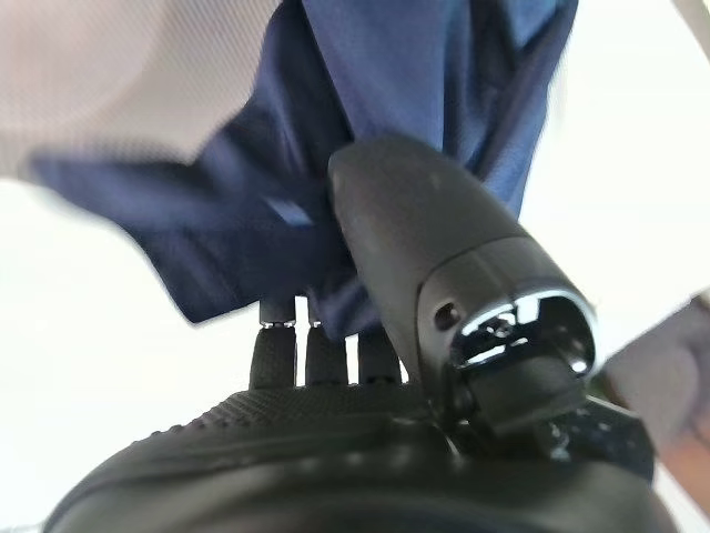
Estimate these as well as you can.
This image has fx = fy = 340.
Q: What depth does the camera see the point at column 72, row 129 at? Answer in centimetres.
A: 18.0
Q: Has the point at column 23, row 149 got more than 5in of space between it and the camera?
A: Yes
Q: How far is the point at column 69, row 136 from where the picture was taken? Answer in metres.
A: 0.182
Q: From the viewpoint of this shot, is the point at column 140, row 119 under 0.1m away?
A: No
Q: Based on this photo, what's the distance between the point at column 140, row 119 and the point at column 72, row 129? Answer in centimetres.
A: 3.4
